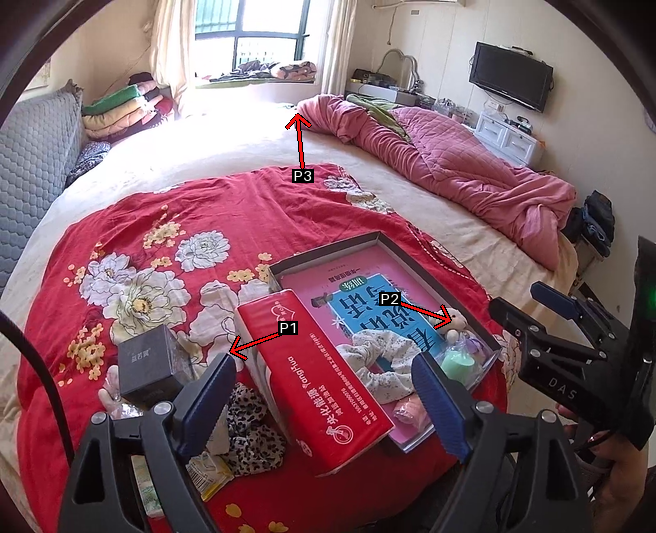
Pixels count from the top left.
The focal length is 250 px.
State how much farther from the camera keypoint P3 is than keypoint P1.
71.2 cm
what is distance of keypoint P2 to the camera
32.3 cm
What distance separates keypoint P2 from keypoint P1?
29.5 cm
